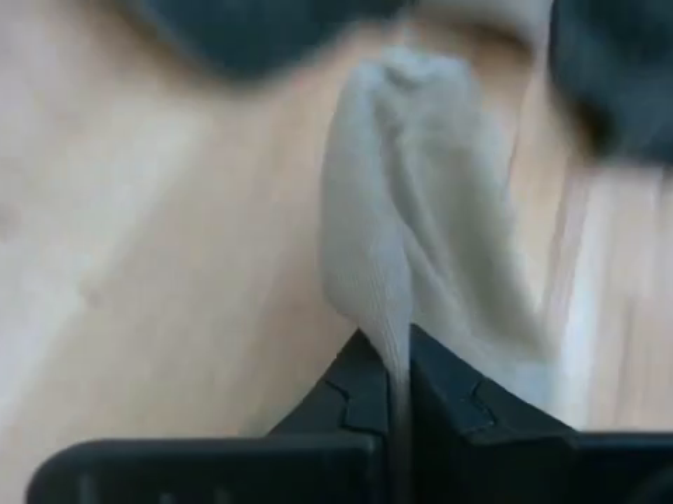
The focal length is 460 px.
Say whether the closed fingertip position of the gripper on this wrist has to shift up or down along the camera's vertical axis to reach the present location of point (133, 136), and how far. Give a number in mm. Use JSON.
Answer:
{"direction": "up", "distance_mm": 81}

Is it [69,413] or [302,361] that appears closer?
[69,413]

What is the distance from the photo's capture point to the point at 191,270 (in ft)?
0.741

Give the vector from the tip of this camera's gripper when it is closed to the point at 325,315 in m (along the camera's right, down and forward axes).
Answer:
(-0.017, 0.014, 0.132)

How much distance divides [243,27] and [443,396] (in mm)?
250

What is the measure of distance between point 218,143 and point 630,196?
32.3cm

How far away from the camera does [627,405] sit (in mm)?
290

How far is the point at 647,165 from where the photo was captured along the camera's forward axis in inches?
15.17

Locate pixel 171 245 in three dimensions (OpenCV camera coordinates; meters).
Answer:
(-0.082, -0.003, 0.227)

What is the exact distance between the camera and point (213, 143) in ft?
0.833

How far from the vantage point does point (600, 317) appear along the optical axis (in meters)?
0.308

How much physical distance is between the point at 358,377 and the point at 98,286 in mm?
176

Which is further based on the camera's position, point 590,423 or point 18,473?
point 590,423

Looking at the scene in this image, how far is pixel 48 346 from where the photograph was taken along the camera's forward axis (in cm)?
19.5

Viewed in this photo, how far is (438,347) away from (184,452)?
2.46 inches

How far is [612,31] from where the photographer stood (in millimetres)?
408

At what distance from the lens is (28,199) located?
0.212 m

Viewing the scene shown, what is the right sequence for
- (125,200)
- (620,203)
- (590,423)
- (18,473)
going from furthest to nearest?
(620,203)
(590,423)
(125,200)
(18,473)

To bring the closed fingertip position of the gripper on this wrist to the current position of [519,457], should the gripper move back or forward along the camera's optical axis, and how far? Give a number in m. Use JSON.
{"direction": "back", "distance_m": 0.065}

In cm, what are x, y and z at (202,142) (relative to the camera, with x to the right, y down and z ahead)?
(-7.4, -6.1, 25.2)

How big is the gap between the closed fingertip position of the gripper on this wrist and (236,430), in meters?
0.130

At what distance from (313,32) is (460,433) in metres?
0.286

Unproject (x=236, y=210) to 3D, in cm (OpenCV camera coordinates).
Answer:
(-5.4, -2.2, 24.5)

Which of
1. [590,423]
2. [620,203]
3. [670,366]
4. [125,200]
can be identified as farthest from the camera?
[620,203]

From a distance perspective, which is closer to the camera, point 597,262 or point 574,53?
point 597,262

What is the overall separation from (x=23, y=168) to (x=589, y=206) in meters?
0.364

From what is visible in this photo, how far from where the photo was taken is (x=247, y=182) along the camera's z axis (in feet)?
0.829
